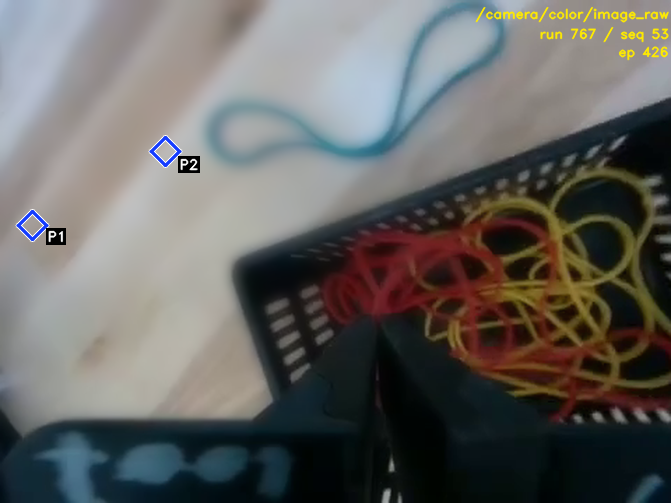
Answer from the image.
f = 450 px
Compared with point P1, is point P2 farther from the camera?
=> No
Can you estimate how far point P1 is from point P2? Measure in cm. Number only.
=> 10.7
